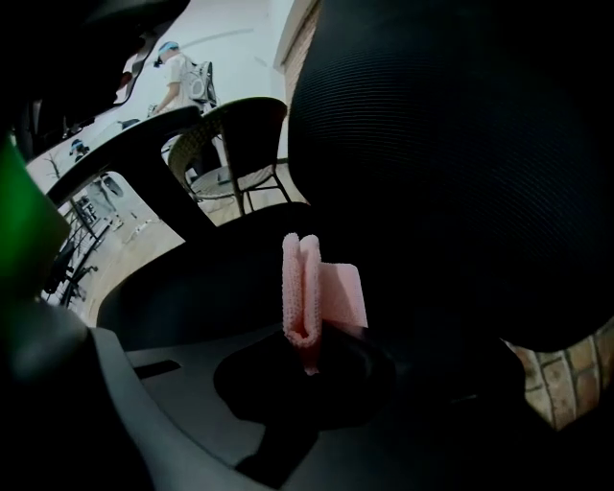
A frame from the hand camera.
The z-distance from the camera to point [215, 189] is 53.9 cm.
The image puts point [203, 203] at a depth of 127.5 cm.
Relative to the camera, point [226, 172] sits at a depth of 65.7 cm.
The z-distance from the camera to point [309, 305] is 9.3 cm.
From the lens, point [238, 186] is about 48.2 cm away.
